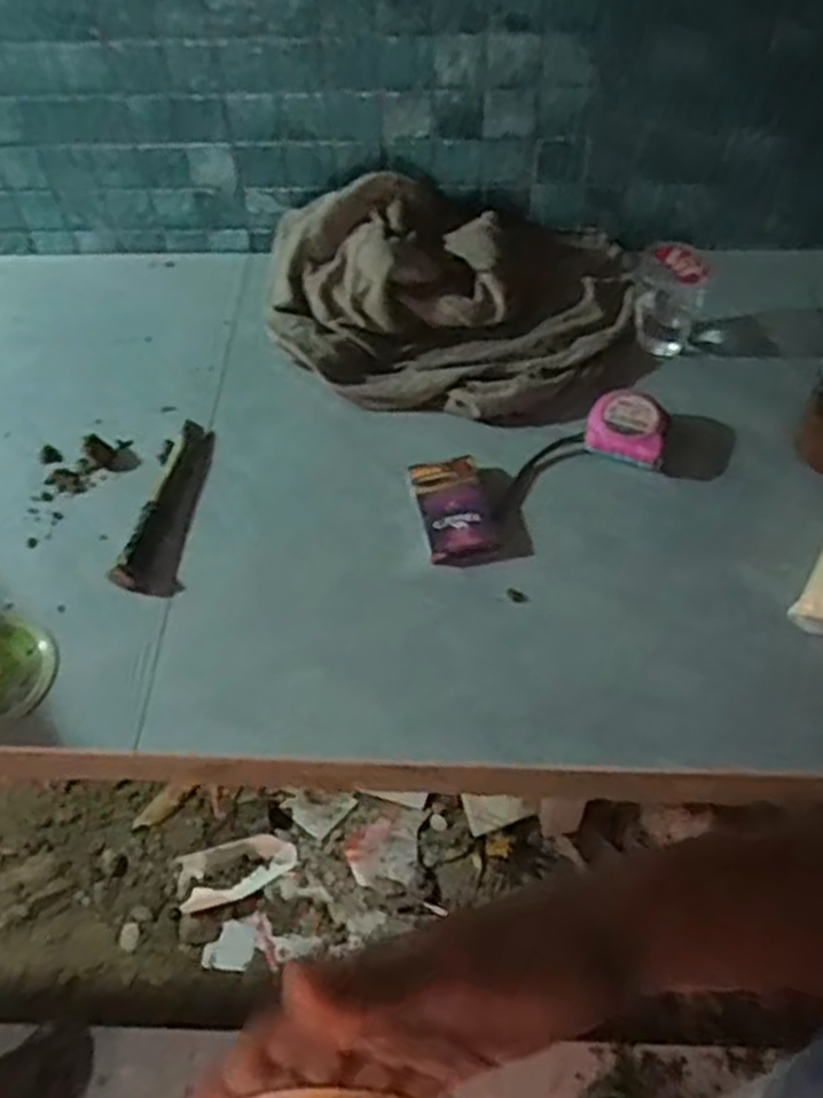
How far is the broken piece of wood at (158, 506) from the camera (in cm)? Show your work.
Edges: (203, 426), (123, 588)
Physical span ≈ 15.7 cm
Apparent span = √((203 − 123)² + (588 − 426)²) = 181 px
Focal length ≈ 920 px
Depth = focal length × physical span ÷ apparent span = 920 × 15.7 ÷ 181 = 79.8 cm
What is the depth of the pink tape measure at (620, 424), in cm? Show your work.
Edges: (588, 414), (665, 436)
Physical span ≈ 7.2 cm
Apparent span = √((665 − 588)² + (436 − 414)²) = 80 px
Depth = focal length × physical span ÷ apparent span = 920 × 7.2 ÷ 80 = 82.8 cm
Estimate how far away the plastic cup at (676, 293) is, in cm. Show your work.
Edges: (679, 242), (654, 356)
Physical span ≈ 11.3 cm
Apparent span = √((679 − 654)² + (356 − 242)²) = 117 px
Depth = focal length × physical span ÷ apparent span = 920 × 11.3 ÷ 117 = 88.9 cm
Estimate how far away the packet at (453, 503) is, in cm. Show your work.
Edges: (442, 460), (468, 560)
Physical span ≈ 8.8 cm
Apparent span = √((468 − 442)² + (560 − 460)²) = 103 px
Depth = focal length × physical span ÷ apparent span = 920 × 8.8 ÷ 103 = 78.6 cm
